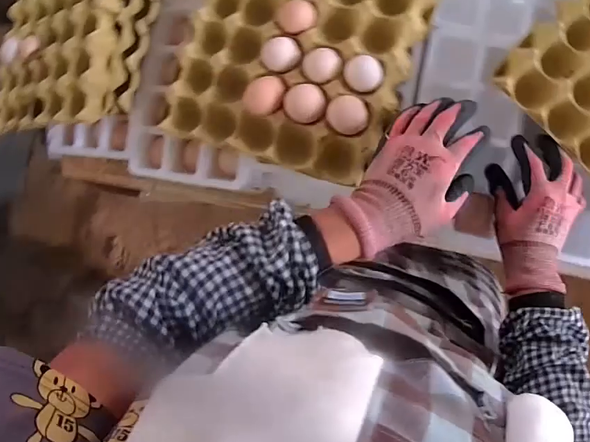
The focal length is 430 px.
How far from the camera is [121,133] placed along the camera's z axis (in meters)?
0.565

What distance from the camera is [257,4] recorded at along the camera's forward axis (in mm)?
462

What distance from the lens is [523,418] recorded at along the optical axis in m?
0.212

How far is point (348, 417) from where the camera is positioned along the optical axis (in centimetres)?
17.0

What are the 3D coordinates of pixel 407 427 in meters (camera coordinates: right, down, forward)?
(0.052, 0.102, 0.187)

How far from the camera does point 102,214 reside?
1.447 meters

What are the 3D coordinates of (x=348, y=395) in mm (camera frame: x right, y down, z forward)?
(21, 77, 177)

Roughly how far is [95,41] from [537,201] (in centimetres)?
52.6

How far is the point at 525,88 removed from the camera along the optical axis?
1.294 feet

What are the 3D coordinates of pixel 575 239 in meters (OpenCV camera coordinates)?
(0.325, 0.019, 0.419)

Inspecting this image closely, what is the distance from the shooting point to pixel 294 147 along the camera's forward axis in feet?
1.557

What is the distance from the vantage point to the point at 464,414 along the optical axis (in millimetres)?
203

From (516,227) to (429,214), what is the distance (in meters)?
0.100

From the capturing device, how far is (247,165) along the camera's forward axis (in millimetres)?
532
